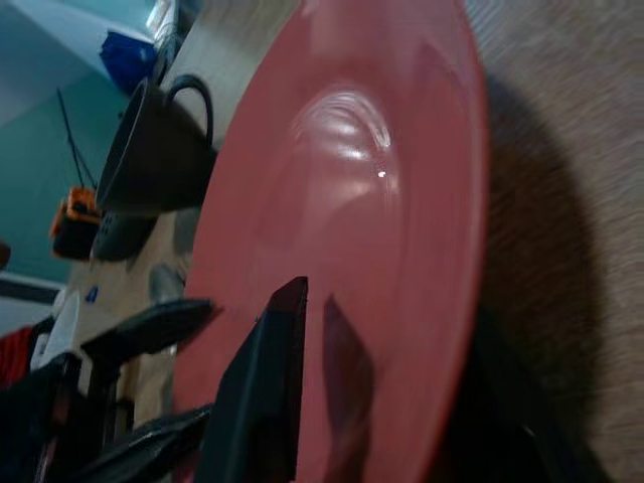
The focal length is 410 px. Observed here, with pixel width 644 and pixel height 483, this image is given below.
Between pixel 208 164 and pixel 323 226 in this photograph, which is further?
pixel 208 164

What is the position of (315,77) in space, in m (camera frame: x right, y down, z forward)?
(-0.003, -0.071, 0.179)

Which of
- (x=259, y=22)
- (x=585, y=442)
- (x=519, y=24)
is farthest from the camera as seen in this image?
(x=259, y=22)

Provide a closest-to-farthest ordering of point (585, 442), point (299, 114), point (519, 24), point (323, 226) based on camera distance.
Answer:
1. point (585, 442)
2. point (519, 24)
3. point (323, 226)
4. point (299, 114)

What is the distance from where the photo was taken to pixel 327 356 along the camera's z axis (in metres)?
0.120

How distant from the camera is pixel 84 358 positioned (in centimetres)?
19.2

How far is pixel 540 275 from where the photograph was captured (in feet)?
0.281

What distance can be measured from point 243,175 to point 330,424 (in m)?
0.152

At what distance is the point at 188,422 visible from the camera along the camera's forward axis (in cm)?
15.5

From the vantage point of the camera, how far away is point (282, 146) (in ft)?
0.671

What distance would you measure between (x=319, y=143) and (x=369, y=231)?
6.5 cm

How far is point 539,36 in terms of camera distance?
0.338ft

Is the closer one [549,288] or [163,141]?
[549,288]

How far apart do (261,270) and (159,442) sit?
0.079 metres

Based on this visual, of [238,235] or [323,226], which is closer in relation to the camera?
[323,226]

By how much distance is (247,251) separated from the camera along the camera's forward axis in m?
0.210

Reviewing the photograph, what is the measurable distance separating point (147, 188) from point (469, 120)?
22.8 cm

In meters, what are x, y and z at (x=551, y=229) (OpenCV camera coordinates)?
(0.048, -0.002, 0.087)

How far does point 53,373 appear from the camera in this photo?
0.559 ft

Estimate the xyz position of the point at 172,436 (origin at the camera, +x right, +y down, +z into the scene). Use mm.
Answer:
(-55, 72, 152)

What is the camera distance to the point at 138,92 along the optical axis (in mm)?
283

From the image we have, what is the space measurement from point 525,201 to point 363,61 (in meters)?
0.081

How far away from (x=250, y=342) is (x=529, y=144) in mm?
78
